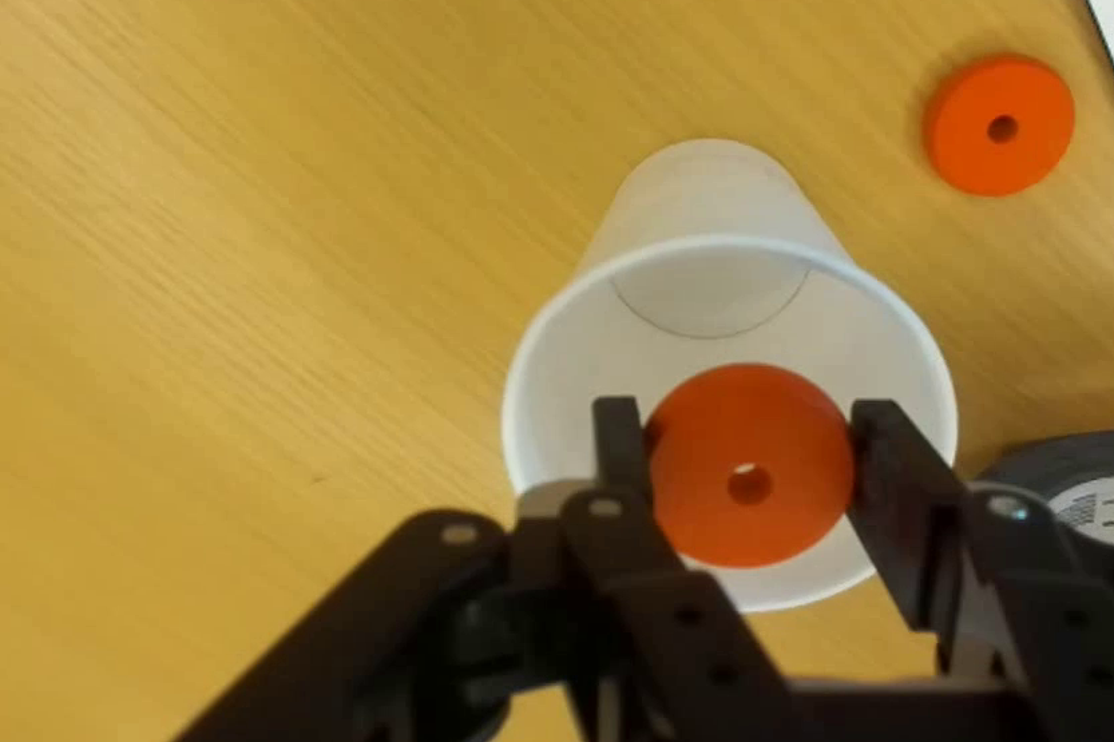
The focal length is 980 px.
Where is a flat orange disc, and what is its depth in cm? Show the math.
Location: (750, 437)
Edges: (743, 364), (761, 566)
Apparent size = √((761 - 743)² + (566 - 364)²) = 203 px
Real size ≈ 3.5 cm
Distance from the camera = focal length · real size / apparent size = 980 · 3.5 / 203 = 16.9 cm
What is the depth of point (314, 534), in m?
0.359
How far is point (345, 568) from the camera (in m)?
0.365
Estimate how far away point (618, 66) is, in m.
0.269
